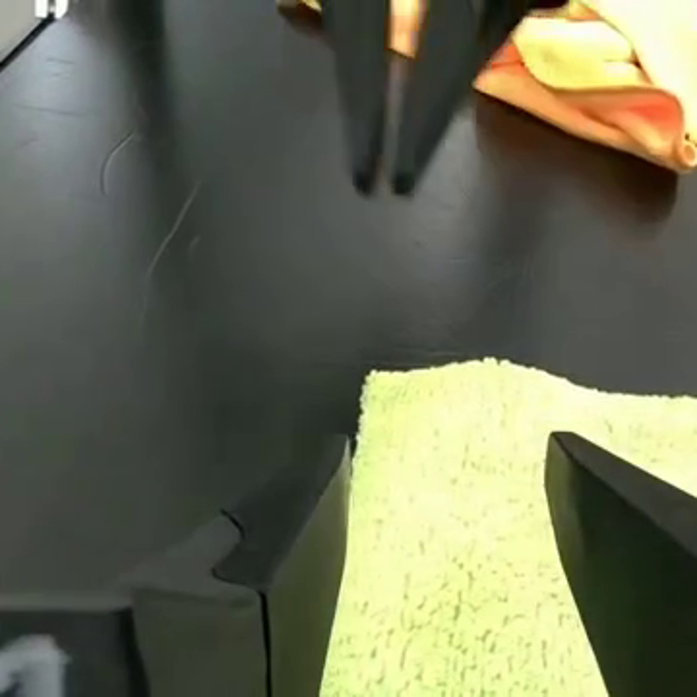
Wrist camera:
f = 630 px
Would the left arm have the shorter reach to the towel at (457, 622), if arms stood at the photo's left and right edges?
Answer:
no
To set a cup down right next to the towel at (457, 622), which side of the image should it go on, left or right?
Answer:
right
